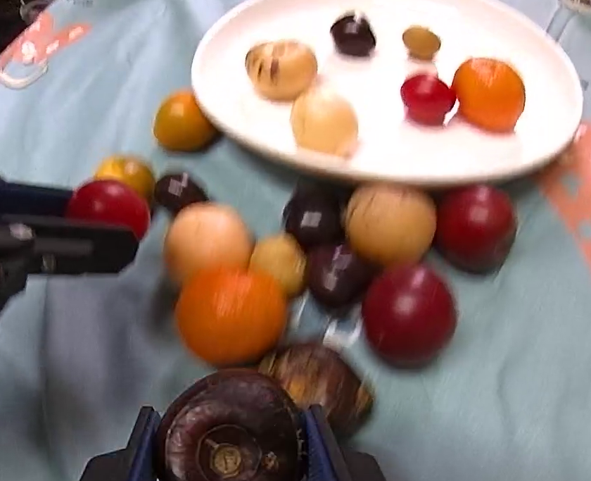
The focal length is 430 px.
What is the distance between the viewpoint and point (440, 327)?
15.3cm

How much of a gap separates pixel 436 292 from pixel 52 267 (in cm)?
13.3

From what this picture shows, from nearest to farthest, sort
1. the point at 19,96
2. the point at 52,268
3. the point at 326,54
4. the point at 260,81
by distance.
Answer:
the point at 52,268
the point at 260,81
the point at 326,54
the point at 19,96

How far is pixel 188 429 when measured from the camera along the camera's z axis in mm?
95

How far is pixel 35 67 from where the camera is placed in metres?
0.390

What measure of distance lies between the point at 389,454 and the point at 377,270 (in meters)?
0.077

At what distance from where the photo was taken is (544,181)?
0.221 m

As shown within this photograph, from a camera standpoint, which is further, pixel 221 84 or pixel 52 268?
pixel 221 84

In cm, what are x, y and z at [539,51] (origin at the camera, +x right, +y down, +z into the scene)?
(18.0, -14.2, 25.7)

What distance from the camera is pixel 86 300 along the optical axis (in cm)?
20.8

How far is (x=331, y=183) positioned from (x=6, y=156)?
10.62 inches

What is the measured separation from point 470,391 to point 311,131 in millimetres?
139

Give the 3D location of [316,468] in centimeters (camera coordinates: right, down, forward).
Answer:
(0.6, 5.3, 9.2)

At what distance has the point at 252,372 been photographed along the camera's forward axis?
10.8 cm

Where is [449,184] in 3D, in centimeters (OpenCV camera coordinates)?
(7.0, -2.7, 18.7)

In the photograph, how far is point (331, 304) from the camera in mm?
179

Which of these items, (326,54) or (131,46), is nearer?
(326,54)

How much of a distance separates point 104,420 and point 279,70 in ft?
0.699

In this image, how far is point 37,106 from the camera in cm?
33.6

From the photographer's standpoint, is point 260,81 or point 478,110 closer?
point 478,110

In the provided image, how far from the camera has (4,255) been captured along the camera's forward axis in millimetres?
91

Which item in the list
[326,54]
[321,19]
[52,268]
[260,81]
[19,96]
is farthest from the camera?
[19,96]

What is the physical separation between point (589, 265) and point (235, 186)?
20.0cm
